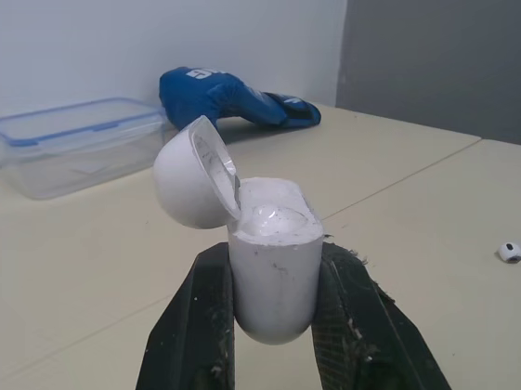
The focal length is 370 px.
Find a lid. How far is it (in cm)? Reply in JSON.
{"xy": [197, 181], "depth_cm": 7.1}
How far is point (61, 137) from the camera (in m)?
0.40
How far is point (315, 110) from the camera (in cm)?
67.6
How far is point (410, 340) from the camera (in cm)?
6.3
